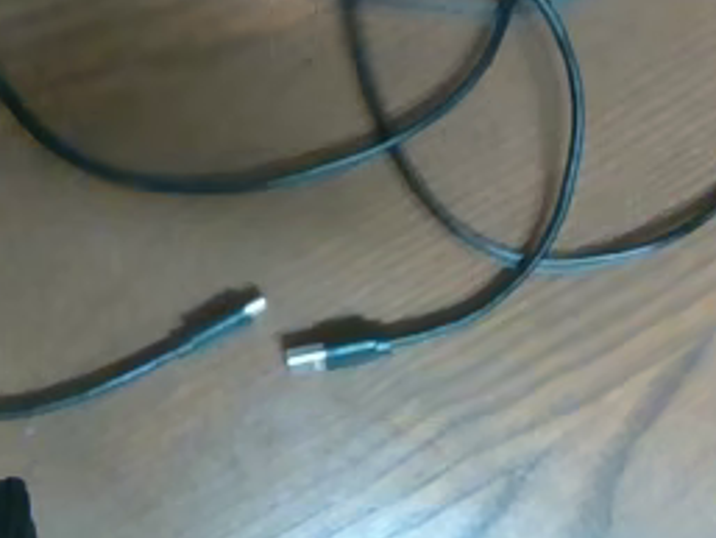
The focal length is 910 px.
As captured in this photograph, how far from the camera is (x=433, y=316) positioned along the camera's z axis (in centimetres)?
32.3

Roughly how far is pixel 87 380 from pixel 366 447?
94mm

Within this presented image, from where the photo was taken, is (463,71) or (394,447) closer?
(394,447)

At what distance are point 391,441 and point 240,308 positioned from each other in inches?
2.70

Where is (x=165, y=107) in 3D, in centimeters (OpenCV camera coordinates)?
(-6.7, -5.8, 32.6)

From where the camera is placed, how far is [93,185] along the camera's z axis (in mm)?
320

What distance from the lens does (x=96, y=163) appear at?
12.56 inches

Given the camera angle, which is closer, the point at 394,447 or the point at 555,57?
the point at 394,447

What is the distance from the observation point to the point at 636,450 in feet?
1.057

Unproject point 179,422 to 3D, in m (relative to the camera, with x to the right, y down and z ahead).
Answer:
(-0.058, 0.050, 0.311)

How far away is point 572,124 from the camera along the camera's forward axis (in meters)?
0.339

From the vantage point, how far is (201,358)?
31.4 centimetres

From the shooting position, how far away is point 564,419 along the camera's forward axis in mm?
322

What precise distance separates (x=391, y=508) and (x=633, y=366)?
0.101 m

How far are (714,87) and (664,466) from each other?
0.150 m

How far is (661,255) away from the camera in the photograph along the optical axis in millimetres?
334

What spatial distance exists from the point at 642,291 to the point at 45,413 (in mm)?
211

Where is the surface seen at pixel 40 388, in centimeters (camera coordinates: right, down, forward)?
(-10.2, 3.8, 30.8)

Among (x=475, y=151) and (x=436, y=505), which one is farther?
(x=475, y=151)

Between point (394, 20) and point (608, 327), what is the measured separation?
14.0 centimetres

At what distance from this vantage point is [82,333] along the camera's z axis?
0.312 metres
